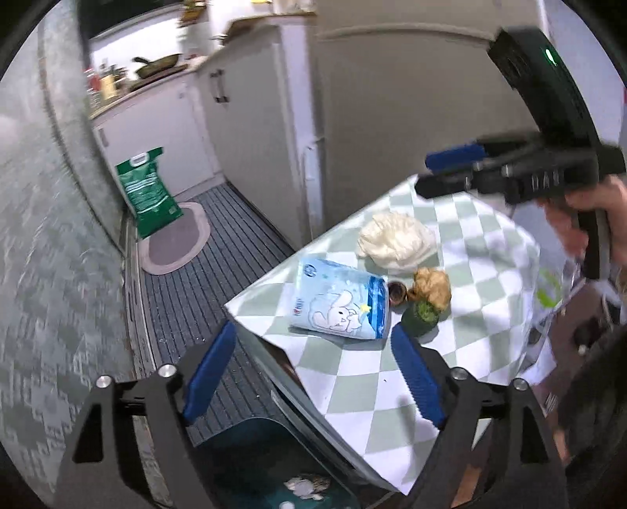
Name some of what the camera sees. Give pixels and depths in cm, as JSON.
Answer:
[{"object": "desk", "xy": [396, 396], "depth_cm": 13.5}, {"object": "dark teal bin", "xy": [250, 461], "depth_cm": 33.8}, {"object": "light blue packet", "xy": [339, 299], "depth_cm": 18.2}, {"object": "crumpled white plastic bag", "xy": [396, 243], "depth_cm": 21.3}]

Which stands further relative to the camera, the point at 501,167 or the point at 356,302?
the point at 356,302

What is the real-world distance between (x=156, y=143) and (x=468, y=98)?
129.2cm

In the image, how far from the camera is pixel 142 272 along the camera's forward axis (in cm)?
85.6

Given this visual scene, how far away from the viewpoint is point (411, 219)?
0.228 meters

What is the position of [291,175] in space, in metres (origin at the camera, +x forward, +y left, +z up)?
(0.566, 0.047, 0.205)

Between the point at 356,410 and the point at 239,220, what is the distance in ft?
3.347

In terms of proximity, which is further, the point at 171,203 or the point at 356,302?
the point at 171,203

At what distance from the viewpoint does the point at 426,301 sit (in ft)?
0.559

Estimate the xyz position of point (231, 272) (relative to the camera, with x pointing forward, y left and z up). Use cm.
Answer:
(83.3, 28.5, -4.7)

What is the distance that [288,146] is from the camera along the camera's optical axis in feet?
1.669

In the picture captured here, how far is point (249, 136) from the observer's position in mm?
675

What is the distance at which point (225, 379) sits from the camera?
0.569 metres

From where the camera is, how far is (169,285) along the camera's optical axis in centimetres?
81.7

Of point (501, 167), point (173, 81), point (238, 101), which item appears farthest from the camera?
point (173, 81)

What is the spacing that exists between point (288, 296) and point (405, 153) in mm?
291

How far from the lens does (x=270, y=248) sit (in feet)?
2.949

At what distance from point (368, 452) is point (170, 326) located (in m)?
0.783
